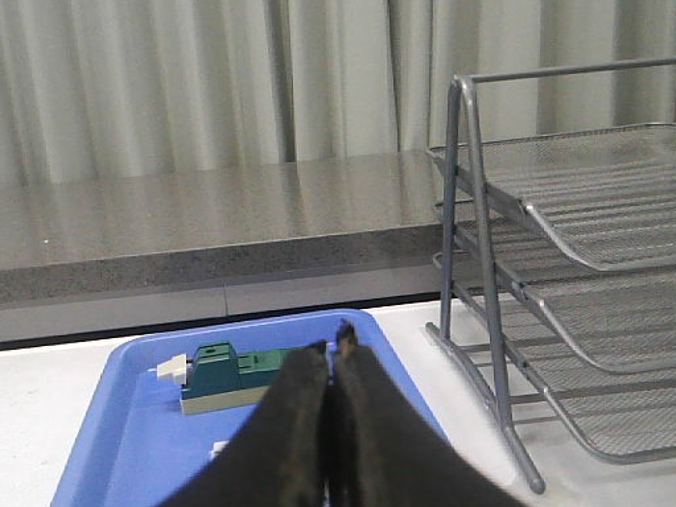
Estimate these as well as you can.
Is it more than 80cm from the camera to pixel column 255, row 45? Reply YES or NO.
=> YES
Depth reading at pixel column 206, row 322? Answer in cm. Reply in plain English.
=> That's 76.4cm.
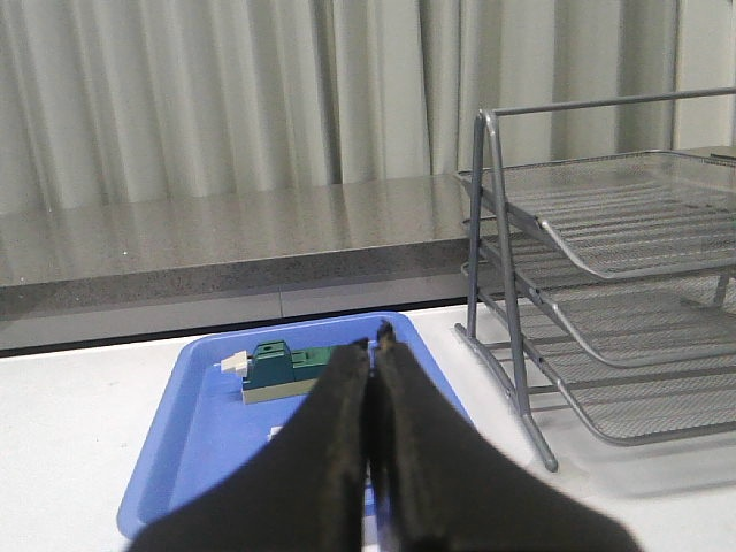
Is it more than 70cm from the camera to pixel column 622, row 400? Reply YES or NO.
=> NO
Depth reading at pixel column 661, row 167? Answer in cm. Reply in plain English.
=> That's 67.5cm.
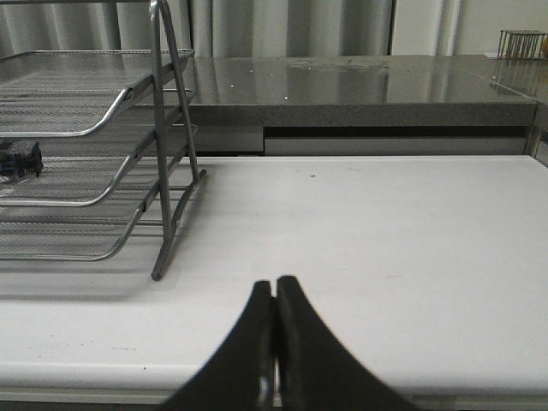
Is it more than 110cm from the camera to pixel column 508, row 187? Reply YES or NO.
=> NO
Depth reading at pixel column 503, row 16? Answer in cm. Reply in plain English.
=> That's 118.2cm.
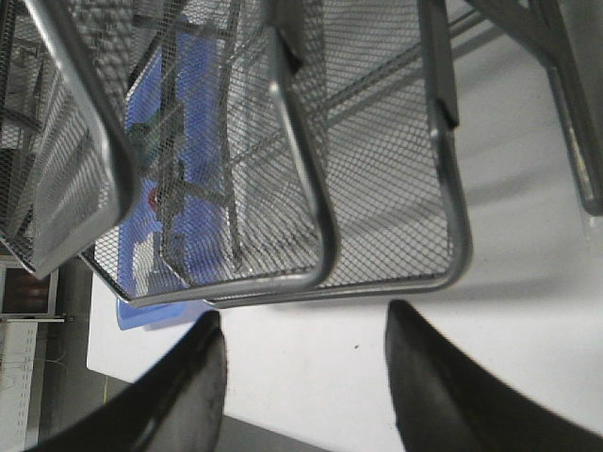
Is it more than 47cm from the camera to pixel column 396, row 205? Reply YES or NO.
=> NO
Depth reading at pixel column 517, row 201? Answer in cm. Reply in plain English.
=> That's 19.7cm.
